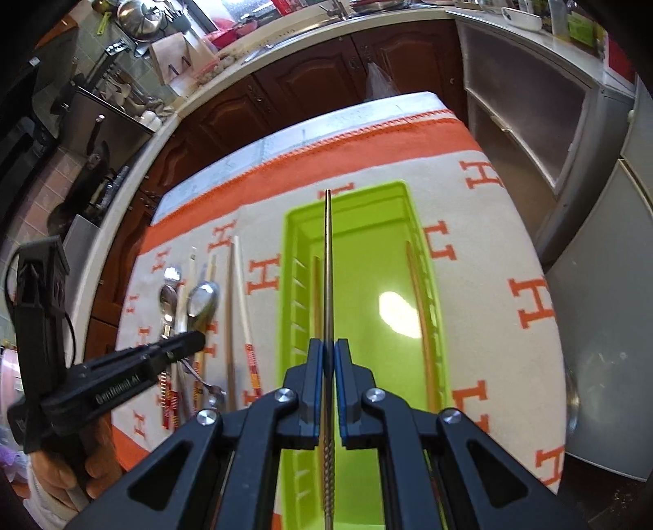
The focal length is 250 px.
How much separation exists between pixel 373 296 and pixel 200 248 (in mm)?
276

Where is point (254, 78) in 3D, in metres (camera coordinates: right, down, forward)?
(-0.257, -0.713, 0.635)

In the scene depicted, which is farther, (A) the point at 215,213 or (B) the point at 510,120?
(B) the point at 510,120

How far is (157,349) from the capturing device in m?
0.133

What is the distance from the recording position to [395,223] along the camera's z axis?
23.2cm

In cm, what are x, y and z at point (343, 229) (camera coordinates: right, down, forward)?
(1.6, -5.1, 24.5)

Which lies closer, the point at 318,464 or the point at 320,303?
the point at 318,464

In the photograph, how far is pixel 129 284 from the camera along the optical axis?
1.390 ft

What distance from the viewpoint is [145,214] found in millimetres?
596

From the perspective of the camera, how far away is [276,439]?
2.48 inches

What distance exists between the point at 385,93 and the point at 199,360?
3.058 ft

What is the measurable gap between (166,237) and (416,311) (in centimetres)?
46.6

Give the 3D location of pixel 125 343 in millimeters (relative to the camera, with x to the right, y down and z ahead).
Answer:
(-386, 120, 351)

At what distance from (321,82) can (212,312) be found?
85.1 cm

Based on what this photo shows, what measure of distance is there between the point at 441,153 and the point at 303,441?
12.26 inches

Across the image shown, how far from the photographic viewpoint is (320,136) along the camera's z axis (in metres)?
0.354

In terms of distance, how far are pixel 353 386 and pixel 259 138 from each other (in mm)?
1050

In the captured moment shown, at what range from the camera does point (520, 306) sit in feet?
0.523

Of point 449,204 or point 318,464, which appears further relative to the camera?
point 449,204

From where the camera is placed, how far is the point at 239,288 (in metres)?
0.279

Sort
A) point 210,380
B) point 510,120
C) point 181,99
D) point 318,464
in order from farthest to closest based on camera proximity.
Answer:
1. point 181,99
2. point 510,120
3. point 210,380
4. point 318,464

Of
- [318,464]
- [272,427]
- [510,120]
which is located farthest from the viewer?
[510,120]

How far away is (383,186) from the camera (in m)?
0.202
